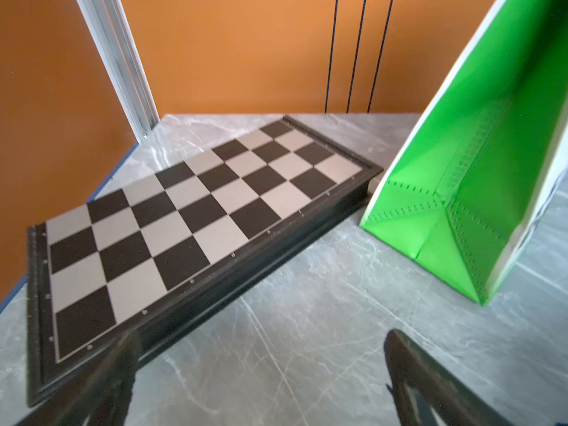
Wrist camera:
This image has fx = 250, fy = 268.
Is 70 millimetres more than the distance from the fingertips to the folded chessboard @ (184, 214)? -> no
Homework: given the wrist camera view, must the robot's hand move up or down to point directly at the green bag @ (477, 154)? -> Up, in the camera frame.
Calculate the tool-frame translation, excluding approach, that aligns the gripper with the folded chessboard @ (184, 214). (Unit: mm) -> The gripper should go 74 millimetres left and 29 millimetres down.
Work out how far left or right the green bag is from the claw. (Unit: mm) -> I'd say 151 millimetres right.
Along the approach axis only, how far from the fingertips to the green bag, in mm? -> Still 112 millimetres.
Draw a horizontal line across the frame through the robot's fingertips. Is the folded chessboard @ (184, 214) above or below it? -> The folded chessboard @ (184, 214) appears above the robot's fingertips in the frame.
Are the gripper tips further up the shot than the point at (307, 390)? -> Yes.
